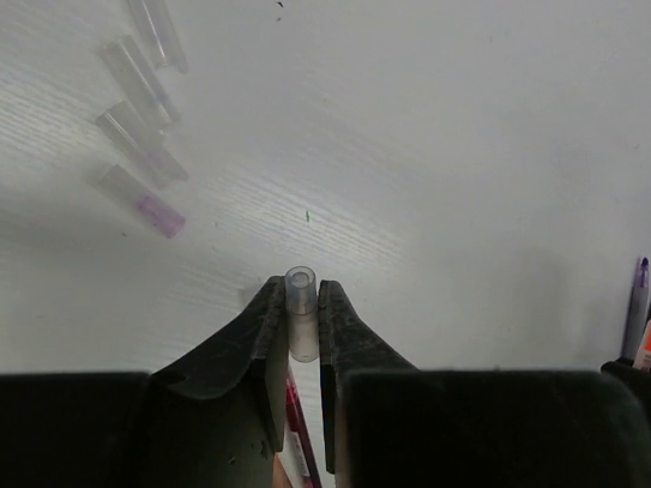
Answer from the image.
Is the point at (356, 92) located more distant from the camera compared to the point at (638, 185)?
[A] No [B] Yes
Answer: [A] No
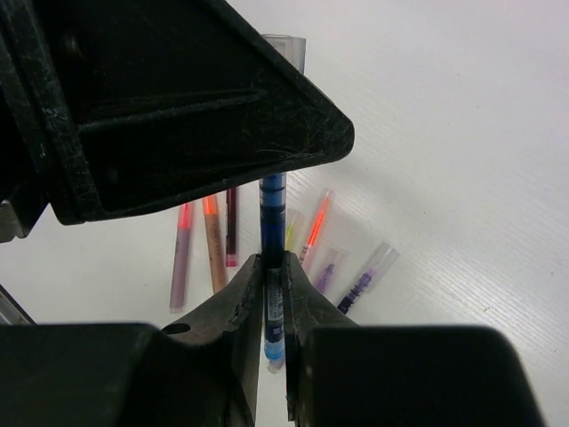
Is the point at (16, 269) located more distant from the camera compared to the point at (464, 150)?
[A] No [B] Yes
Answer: [B] Yes
